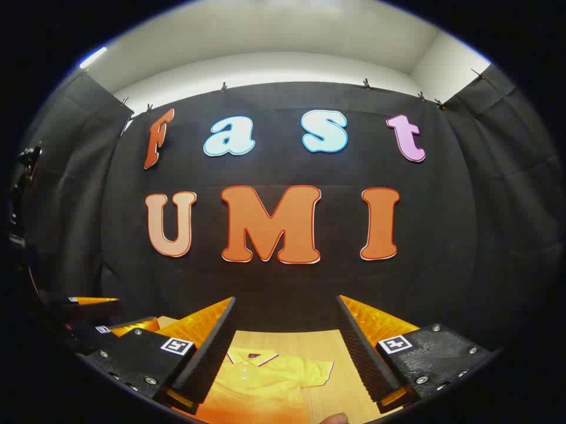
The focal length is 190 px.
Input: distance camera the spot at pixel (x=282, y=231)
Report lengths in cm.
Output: approx. 61.5 cm
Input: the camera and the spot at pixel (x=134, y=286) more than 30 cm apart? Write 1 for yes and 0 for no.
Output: 1
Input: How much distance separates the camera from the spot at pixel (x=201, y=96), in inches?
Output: approx. 25.9 in
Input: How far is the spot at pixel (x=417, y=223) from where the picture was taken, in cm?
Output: approx. 60.9 cm
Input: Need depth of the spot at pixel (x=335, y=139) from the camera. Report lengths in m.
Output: approx. 0.633 m
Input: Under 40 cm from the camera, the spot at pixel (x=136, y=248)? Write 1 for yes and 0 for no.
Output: 0
